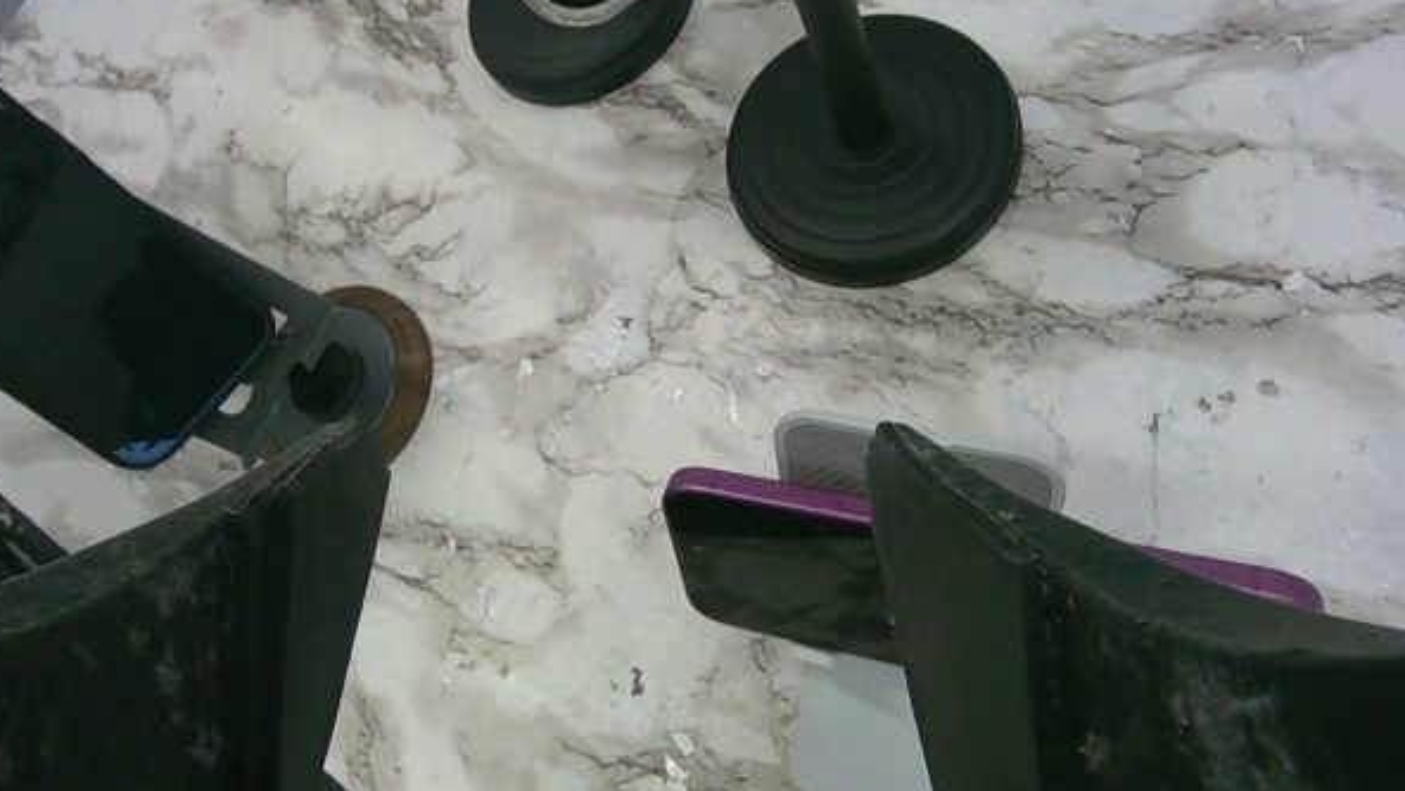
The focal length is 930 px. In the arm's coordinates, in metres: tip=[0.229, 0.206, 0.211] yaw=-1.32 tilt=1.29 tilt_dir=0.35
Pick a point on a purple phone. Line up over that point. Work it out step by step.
Purple phone: pixel (777, 557)
Spot straight below the gripper: (762, 542)
Offset right in the picture: about 0.001 m
Offset up in the picture: about -0.002 m
Picture right, in the arm's axes = (cos(yaw), sin(yaw)) = (cos(-1.32), sin(-1.32)) = (0.248, -0.969)
Picture up, in the arm's axes = (-sin(yaw), cos(yaw)) = (0.969, 0.248)
Move = offset right * picture right + offset up * picture up = 0.001 * (0.248, -0.969) + (-0.002) * (0.969, 0.248) = (-0.002, -0.001) m
Goal = tip + move = (0.229, 0.206) + (-0.002, -0.001) = (0.227, 0.205) m
Length of the move = sqrt((-0.002)^2 + (-0.001)^2) = 0.002 m
Lined up before the move (within 0.02 m)? 0.002 < 0.02, so yes
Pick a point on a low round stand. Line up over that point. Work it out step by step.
Low round stand: pixel (544, 62)
Spot straight below the gripper: (762, 542)
Offset right in the picture: about -0.105 m
Offset up in the picture: about 0.231 m
Picture right, in the arm's axes = (cos(yaw), sin(yaw)) = (cos(-1.32), sin(-1.32)) = (0.248, -0.969)
Picture up, in the arm's axes = (-sin(yaw), cos(yaw)) = (0.969, 0.248)
Move = offset right * picture right + offset up * picture up = -0.105 * (0.248, -0.969) + 0.231 * (0.969, 0.248) = (0.198, 0.159) m
Goal = tip + move = (0.229, 0.206) + (0.198, 0.159) = (0.427, 0.365) m
Length of the move = sqrt(0.198^2 + 0.159^2) = 0.254 m
Lined up before the move (within 0.02 m)? 0.254 >= 0.02, so no
